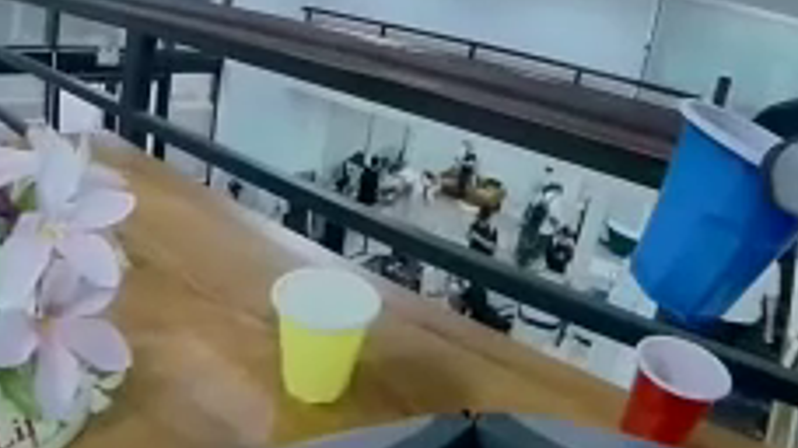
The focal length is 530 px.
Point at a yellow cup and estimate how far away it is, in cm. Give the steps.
Location: (327, 309)
Opposite edges: (325, 271), (325, 400)
Size in pixels = 400 - 271 = 129 px
True size: about 9.3 cm
Depth = focal length * true size / size in pixels = 530 * 9.3 / 129 = 38.2 cm
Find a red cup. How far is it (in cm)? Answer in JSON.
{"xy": [677, 376], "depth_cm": 37.1}
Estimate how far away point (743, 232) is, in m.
0.182
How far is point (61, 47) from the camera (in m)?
4.758
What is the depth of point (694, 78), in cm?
552.3
